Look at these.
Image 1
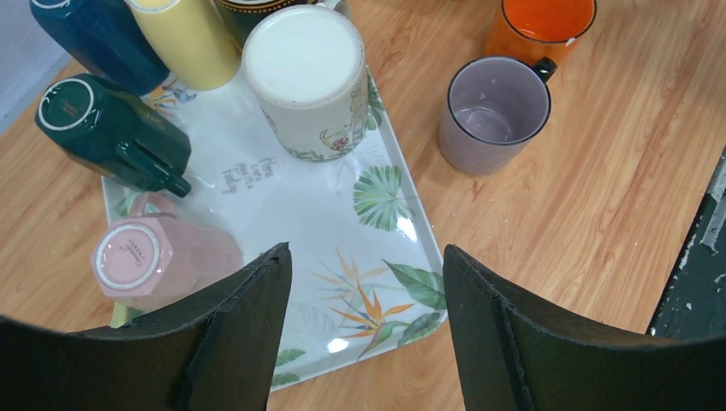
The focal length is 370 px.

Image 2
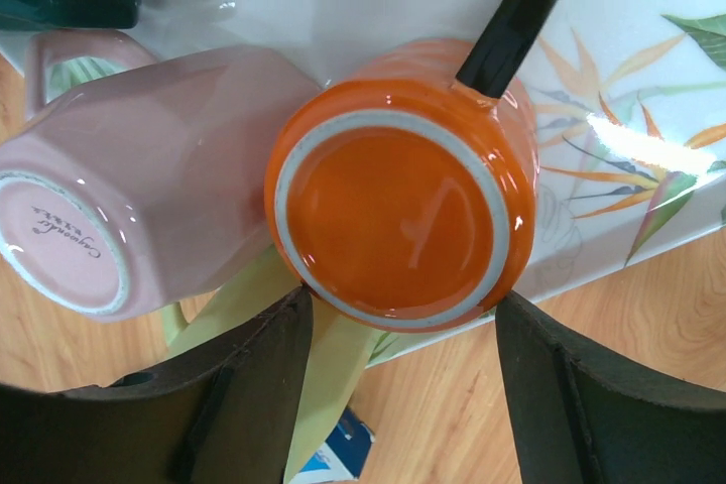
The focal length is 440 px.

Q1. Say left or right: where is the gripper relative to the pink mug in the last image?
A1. right

